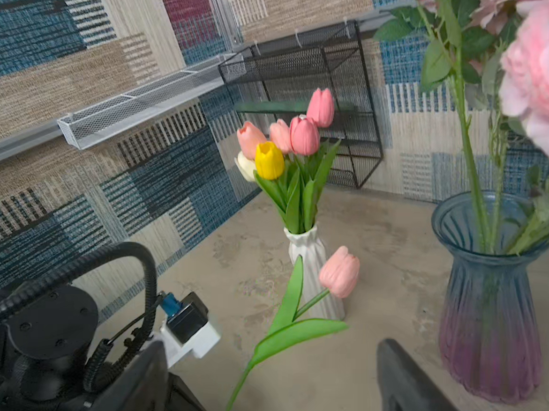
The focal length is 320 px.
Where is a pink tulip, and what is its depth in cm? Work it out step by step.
Pixel: (339, 275)
Edges: (328, 288), (357, 257)
Apparent size = √((357 - 328)² + (288 - 257)²) = 42 px
Real size ≈ 4.5 cm
Distance = focal length × real size / apparent size = 320 × 4.5 / 42 = 34.3 cm
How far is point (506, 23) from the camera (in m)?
0.320
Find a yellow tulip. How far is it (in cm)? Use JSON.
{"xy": [270, 158], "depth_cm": 36.2}
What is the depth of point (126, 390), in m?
0.073
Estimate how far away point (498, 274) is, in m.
0.308
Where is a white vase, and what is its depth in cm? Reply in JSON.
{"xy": [307, 238], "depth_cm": 44.8}
